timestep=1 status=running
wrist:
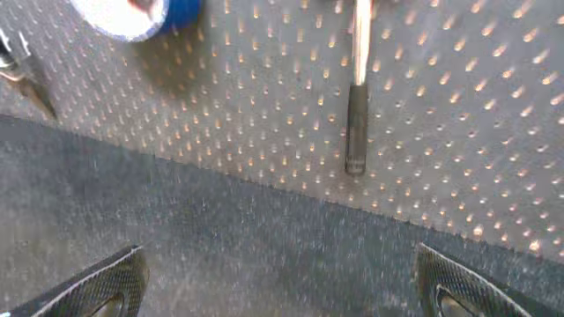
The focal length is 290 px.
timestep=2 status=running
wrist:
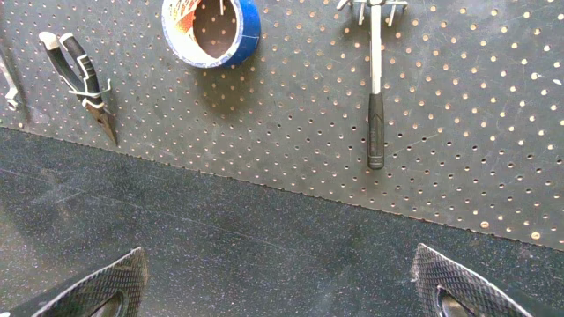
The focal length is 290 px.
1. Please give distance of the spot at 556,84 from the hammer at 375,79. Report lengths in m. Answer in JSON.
{"value_m": 0.157}
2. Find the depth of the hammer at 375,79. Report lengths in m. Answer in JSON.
{"value_m": 0.302}
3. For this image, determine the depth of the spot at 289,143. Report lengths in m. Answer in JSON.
{"value_m": 0.370}
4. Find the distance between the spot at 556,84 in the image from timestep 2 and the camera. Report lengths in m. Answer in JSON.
{"value_m": 0.261}
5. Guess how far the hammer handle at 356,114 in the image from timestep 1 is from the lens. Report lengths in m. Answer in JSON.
{"value_m": 0.250}
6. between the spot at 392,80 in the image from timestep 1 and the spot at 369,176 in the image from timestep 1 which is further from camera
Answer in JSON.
{"value": "spot at 369,176 in the image from timestep 1"}
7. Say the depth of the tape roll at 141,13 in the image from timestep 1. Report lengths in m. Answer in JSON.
{"value_m": 0.237}
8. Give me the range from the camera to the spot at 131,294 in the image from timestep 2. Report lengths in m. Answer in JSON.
{"value_m": 0.087}
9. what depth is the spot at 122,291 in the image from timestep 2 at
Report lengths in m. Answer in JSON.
{"value_m": 0.082}
